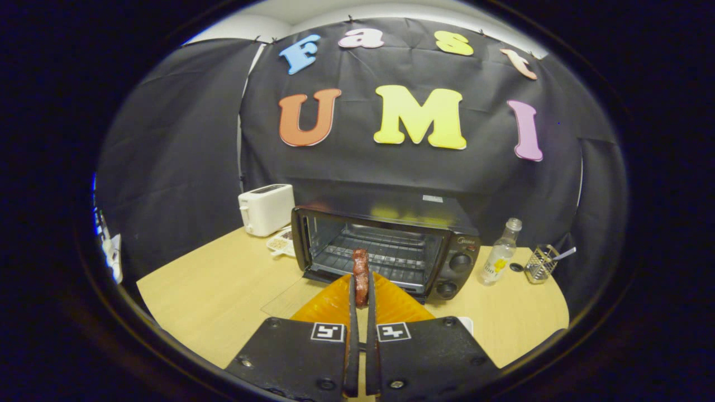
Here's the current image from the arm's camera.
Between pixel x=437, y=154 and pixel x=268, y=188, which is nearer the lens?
pixel x=437, y=154
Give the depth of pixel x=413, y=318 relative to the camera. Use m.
0.072 metres
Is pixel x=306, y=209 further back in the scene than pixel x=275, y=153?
no
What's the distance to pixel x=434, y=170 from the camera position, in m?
0.606 metres
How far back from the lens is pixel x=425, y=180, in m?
0.624 metres
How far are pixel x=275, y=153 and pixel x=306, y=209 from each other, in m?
0.554 metres
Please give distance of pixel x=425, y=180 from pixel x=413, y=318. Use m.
0.617 metres
